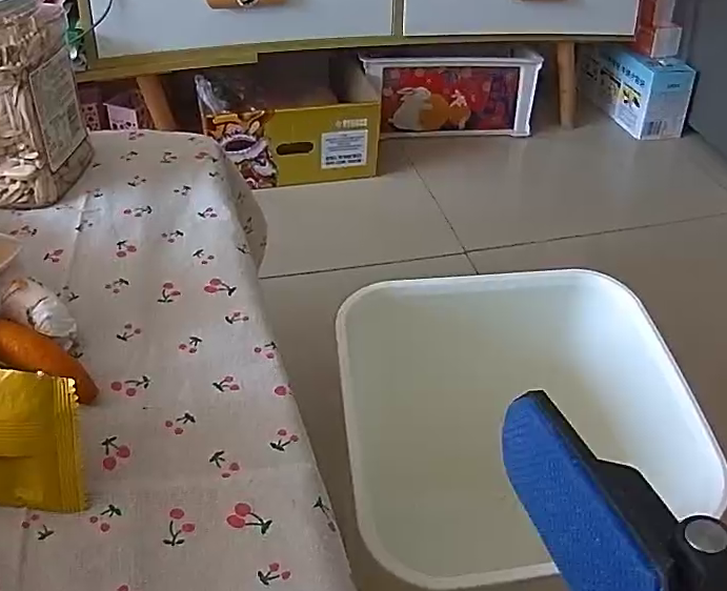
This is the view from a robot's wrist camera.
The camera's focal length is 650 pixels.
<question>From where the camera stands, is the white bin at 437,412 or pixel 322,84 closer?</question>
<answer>The white bin at 437,412.</answer>
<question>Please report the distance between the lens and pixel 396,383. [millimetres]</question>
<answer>About 491 millimetres.</answer>
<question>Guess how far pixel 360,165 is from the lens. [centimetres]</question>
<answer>About 102.9 centimetres.</answer>
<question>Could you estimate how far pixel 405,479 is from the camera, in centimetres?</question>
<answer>About 55.5 centimetres.</answer>
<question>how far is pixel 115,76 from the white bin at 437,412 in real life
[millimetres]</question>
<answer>About 726 millimetres.</answer>
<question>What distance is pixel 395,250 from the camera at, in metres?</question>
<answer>About 0.916 metres.</answer>
